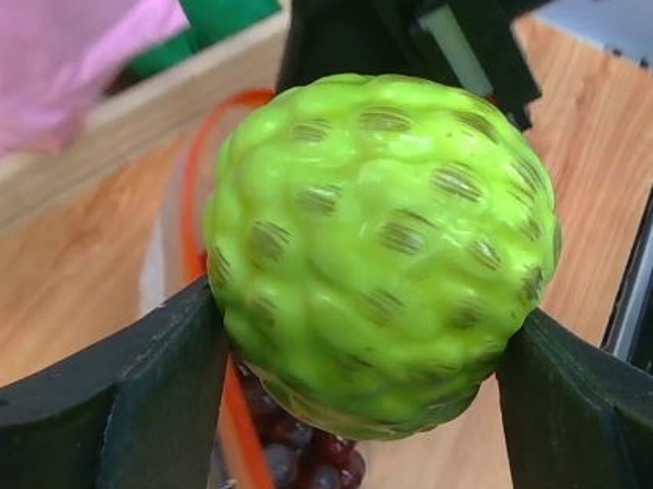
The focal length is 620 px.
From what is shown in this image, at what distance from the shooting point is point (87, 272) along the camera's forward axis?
0.435 m

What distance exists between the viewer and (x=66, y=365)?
95 mm

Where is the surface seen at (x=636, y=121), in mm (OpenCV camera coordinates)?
(284, -112, 540)

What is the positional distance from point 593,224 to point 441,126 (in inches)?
16.63

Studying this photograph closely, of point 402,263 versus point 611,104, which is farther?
point 611,104

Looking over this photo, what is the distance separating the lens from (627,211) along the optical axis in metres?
0.494

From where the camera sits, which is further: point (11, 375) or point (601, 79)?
point (601, 79)

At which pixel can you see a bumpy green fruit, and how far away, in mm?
(381, 250), 105 mm

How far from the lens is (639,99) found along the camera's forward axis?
1.812 feet

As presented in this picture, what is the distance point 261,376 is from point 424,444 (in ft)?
0.981

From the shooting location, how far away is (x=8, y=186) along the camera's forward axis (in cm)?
41.4

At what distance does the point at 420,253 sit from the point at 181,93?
15.45 inches

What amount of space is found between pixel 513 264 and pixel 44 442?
78mm

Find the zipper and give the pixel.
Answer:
[232, 420]

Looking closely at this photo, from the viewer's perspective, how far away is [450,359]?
0.363 ft

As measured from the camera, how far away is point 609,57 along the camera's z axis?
22.62 inches

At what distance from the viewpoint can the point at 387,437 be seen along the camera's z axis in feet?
0.439

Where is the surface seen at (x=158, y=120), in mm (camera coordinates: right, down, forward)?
(-125, -93, 465)

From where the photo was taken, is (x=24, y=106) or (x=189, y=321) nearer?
(x=189, y=321)
